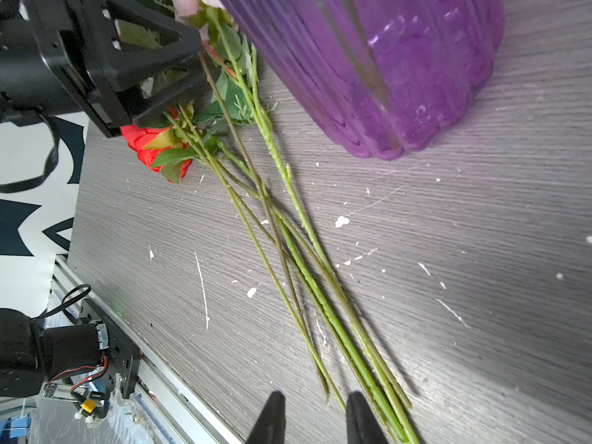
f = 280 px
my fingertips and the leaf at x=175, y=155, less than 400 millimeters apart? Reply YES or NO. YES
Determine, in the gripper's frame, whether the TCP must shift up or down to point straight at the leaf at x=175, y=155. up
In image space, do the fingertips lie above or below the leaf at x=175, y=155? below
